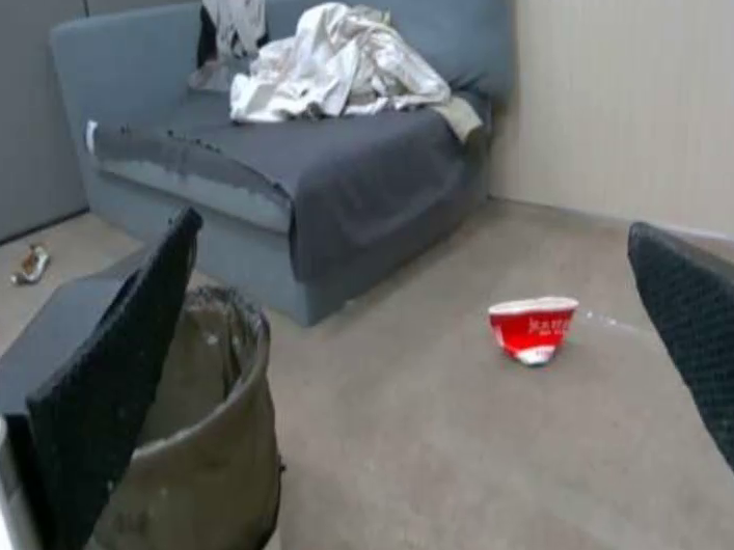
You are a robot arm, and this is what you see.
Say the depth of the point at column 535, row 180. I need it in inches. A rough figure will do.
57 in.
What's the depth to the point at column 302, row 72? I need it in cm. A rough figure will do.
134 cm.
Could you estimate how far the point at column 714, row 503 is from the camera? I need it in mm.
636 mm.
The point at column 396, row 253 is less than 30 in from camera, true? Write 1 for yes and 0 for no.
0
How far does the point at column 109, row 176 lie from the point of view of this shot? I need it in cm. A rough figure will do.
173 cm.
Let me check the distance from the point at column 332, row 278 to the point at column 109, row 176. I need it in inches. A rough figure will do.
41 in.
